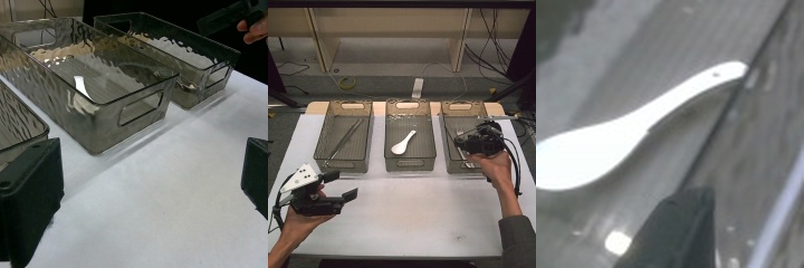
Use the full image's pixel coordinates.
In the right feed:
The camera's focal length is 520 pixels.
**Question:** Taking depth into account, what's the distance between the spot at column 678, row 207 and the spot at column 714, row 99 in inches?
**Answer:** 8.5

**Question:** Of the spot at column 733, row 197 and the spot at column 654, row 144, which has the smaller depth?
**Answer:** spot at column 733, row 197

**Question:** For the spot at column 575, row 10 and the spot at column 678, row 207, whose distance to the camera is larger?
**Answer:** spot at column 575, row 10

